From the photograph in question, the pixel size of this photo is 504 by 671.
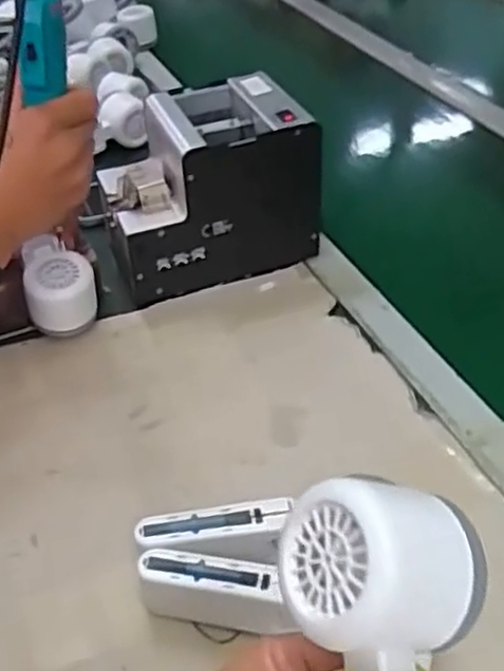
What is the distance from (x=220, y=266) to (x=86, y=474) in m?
0.242

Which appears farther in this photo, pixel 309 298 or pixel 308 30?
pixel 308 30

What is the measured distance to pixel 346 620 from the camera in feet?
0.856

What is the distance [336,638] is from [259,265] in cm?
48.2

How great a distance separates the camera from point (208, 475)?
1.765ft

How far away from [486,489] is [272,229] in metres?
0.294

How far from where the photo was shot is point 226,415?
58.5 centimetres

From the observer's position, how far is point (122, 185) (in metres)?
0.669

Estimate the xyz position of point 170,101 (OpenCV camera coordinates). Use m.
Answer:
(-0.075, -0.216, 0.693)

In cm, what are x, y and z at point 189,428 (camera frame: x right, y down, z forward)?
(-4.8, 7.1, 58.0)

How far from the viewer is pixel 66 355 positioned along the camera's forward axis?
63.9 cm

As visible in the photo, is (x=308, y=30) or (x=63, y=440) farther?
(x=308, y=30)

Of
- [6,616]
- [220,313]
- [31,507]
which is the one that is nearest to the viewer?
[6,616]

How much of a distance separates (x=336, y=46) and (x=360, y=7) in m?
0.200

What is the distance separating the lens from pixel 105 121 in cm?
87.3

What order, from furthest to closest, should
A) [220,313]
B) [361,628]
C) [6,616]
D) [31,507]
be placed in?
[220,313]
[31,507]
[6,616]
[361,628]

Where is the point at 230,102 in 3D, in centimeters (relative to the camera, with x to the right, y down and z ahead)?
(-2.1, -22.0, 71.4)

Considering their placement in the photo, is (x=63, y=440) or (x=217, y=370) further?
(x=217, y=370)

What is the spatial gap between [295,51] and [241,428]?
132.6cm

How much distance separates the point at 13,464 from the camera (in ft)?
1.799

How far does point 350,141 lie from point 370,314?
1.399 meters

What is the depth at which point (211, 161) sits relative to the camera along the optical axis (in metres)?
0.625

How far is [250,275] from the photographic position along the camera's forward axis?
28.08 inches
